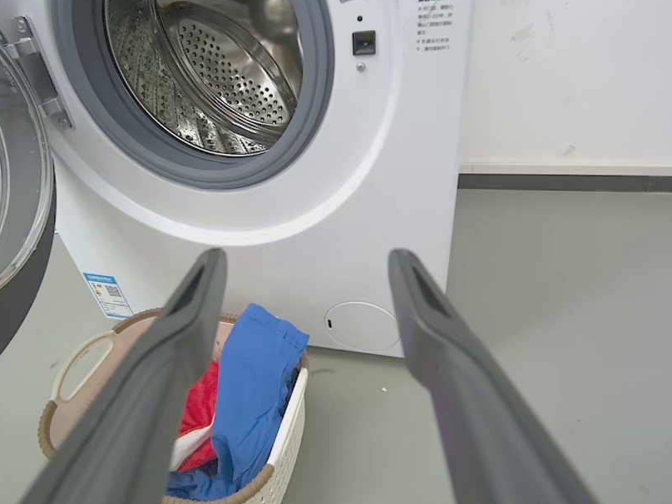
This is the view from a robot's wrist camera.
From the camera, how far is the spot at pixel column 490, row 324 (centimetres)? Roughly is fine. It's 73 cm away.
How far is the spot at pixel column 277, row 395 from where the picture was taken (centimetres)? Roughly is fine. I'd say 46 cm.
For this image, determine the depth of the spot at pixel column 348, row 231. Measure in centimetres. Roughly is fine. That's 51 cm.
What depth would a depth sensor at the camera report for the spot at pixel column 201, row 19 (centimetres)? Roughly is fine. 74 cm, roughly.
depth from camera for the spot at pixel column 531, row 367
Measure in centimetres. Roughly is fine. 66 cm from the camera.
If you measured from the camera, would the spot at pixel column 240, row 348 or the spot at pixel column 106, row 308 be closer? It looks like the spot at pixel column 240, row 348 is nearer.
